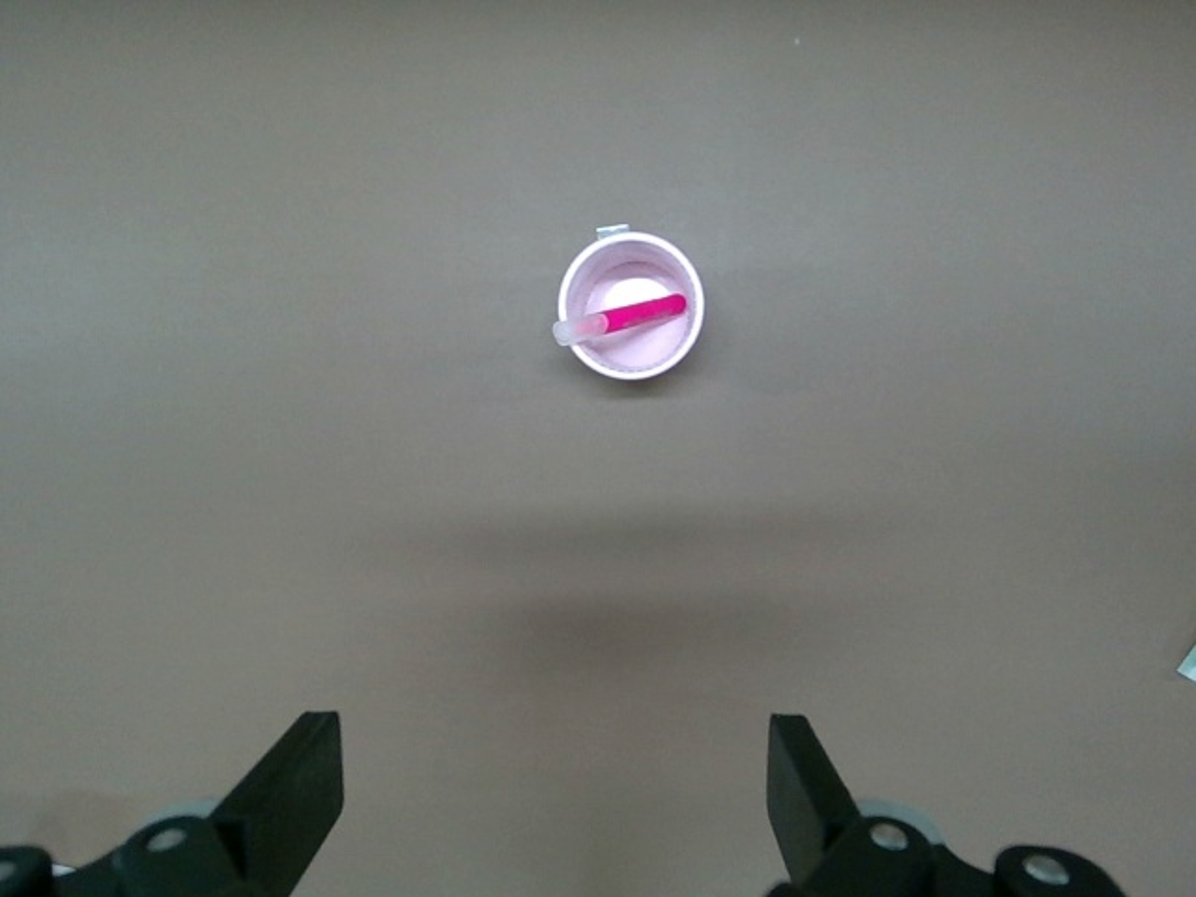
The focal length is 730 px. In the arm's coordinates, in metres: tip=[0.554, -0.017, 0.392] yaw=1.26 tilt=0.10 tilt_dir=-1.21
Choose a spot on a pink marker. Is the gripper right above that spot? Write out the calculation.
Pink marker: at (621, 318)
Where the gripper would land: (629, 461)
Error right in the picture: about -0.001 m
Error up in the picture: about 0.105 m
Picture right, in the arm's axes = (cos(yaw), sin(yaw)) = (cos(1.26), sin(1.26)) = (0.306, 0.952)
Picture up, in the arm's axes = (-sin(yaw), cos(yaw)) = (-0.952, 0.306)
Move = error right * picture right + error up * picture up = -0.001 * (0.306, 0.952) + 0.105 * (-0.952, 0.306) = (-0.100, 0.031) m
Goal = tip + move = (0.554, -0.017) + (-0.100, 0.031) = (0.454, 0.014) m
Distance to move = sqrt((-0.100)^2 + 0.031^2) = 0.105 m
Lined up (within 0.02 m)? 0.105 >= 0.02, so no
